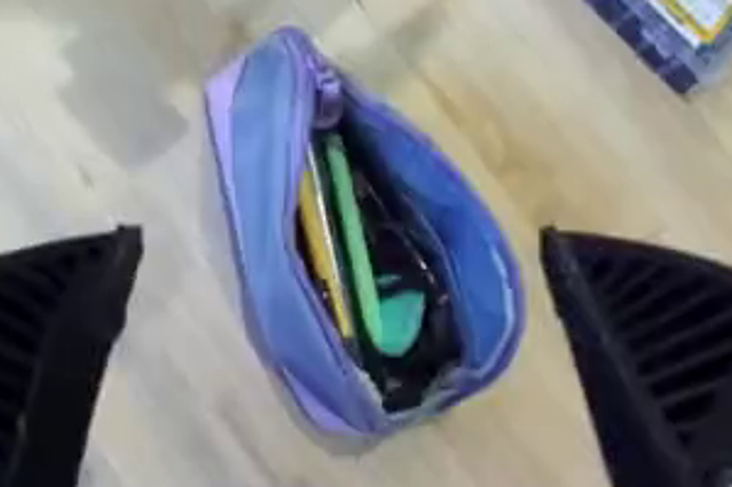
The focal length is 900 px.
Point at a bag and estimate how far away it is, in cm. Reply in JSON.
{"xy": [287, 106], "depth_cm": 42.2}
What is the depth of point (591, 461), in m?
0.512
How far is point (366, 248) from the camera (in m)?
0.465
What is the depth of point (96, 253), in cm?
16.8
